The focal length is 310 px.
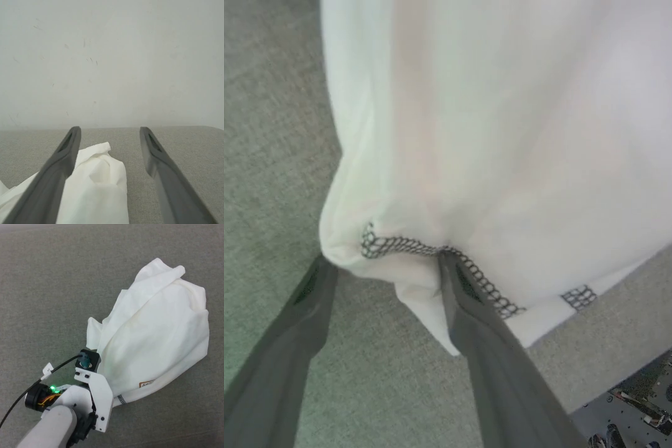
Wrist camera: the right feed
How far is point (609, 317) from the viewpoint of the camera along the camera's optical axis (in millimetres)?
136

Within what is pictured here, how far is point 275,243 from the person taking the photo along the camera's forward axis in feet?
0.255

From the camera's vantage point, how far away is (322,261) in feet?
0.276

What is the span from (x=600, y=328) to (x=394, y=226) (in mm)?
100

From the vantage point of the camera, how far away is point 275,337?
64mm

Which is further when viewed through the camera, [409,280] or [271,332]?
[409,280]

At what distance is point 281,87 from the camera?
2.80 inches

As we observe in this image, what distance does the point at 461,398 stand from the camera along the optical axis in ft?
0.370

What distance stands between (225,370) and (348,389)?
0.038 meters

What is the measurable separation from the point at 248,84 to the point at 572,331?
5.50 inches

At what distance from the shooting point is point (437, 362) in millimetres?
107

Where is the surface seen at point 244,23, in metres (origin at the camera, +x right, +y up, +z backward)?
(-0.049, 0.049, -0.065)

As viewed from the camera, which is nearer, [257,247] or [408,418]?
[257,247]

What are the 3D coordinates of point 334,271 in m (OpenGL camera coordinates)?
(-0.033, -0.014, -0.085)

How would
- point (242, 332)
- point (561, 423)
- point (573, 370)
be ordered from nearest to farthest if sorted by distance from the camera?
point (561, 423) → point (242, 332) → point (573, 370)

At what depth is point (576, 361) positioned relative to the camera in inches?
5.27

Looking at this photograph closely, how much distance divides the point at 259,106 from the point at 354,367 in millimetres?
83

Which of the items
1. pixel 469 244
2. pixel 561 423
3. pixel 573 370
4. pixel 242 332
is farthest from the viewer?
pixel 573 370

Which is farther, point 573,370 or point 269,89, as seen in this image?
point 573,370

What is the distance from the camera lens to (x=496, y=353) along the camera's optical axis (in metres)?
0.071

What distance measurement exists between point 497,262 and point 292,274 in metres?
0.064

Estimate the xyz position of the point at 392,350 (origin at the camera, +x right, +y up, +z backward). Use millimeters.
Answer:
(-19, -42, -101)

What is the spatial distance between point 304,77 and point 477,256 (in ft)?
0.242
